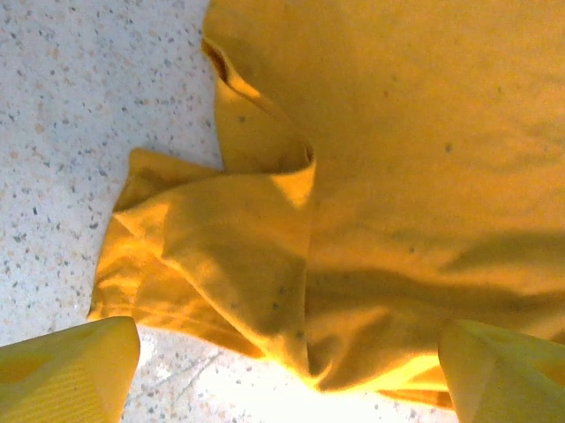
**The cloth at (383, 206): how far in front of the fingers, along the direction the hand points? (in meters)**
0.08 meters

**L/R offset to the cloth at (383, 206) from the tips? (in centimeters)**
right: 5 centimeters

